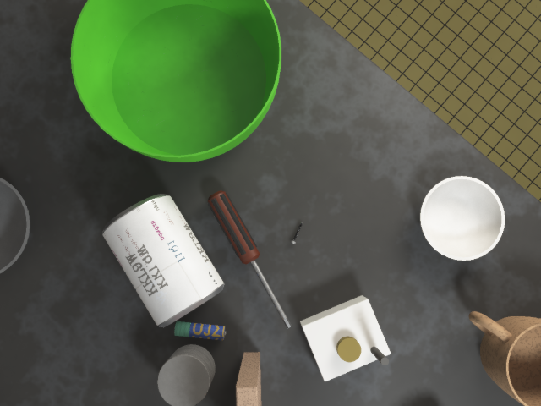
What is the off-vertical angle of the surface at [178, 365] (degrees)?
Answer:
90 deg
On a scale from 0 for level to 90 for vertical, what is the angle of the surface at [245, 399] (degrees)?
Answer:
0 deg
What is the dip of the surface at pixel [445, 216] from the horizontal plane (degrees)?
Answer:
0 deg
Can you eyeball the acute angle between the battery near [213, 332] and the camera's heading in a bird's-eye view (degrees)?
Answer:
85 deg
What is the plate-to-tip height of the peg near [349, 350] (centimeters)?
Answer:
1 centimetre
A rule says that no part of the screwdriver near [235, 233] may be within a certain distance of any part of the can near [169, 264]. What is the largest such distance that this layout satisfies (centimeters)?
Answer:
3 centimetres
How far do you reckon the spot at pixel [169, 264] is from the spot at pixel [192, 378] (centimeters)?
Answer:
11 centimetres
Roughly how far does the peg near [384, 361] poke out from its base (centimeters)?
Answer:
5 centimetres
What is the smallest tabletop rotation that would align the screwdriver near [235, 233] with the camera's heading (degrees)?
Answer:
31 deg
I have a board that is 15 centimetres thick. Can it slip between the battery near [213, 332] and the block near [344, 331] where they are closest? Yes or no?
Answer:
no
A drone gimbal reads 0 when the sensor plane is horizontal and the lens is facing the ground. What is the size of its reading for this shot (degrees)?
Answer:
4 deg
